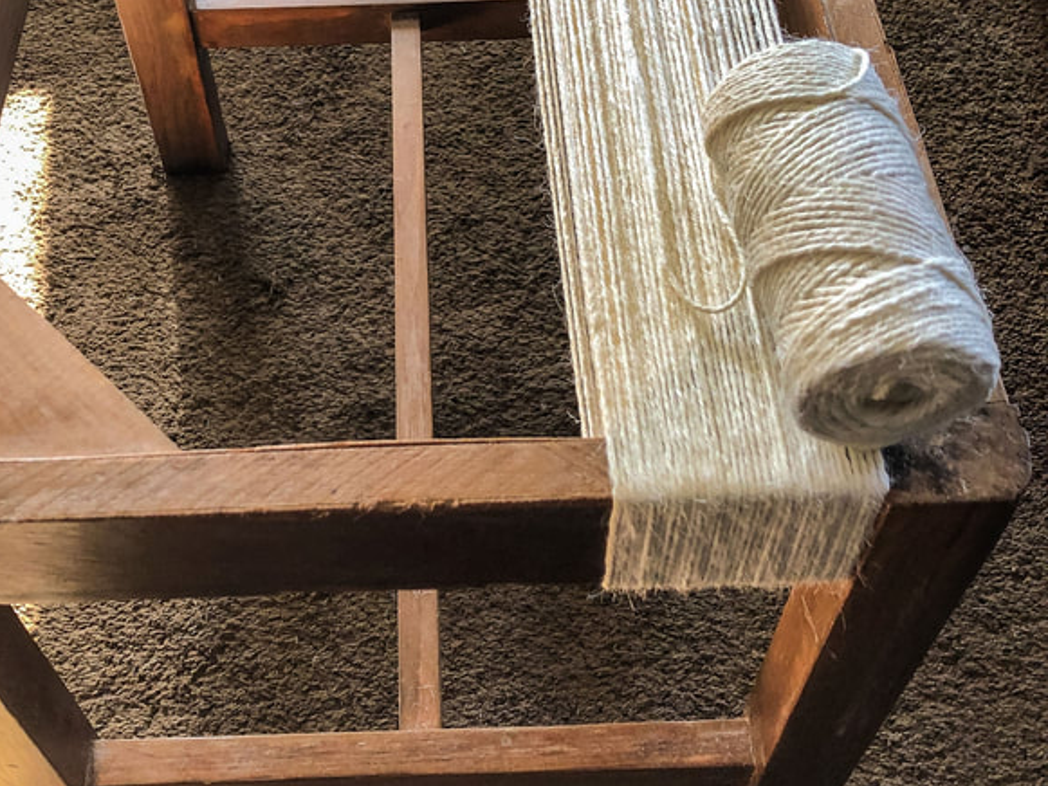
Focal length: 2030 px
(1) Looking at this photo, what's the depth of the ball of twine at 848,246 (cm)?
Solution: By my estimate, the ball of twine at 848,246 is 63.6 cm from the camera.
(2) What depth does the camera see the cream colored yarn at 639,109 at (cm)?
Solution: The camera sees the cream colored yarn at 639,109 at a depth of 76.7 cm.
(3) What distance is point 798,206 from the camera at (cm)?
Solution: In this image, the depth of point 798,206 is roughly 65.1 cm.
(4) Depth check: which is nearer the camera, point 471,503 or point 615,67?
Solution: Between point 471,503 and point 615,67, the one more in the foreground is point 471,503.
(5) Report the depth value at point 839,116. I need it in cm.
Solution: The estimated depth of point 839,116 from the camera is 66.4 cm.
